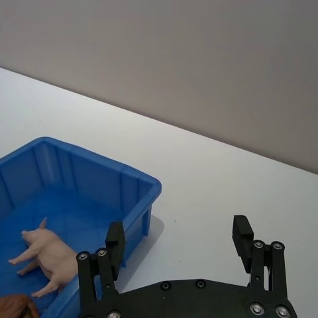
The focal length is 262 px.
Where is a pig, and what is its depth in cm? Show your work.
Location: (47, 250)
Edges: (20, 274), (65, 243)
Size in pixels = sqrt((65 - 20)**2 + (274 - 243)**2) = 55 px
Physical size ~ 5.3 cm
Depth = focal length * physical size / size in pixels = 262 * 5.3 / 55 = 25.2 cm
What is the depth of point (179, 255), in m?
0.294
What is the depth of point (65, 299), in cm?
17.5
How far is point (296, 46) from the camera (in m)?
0.406
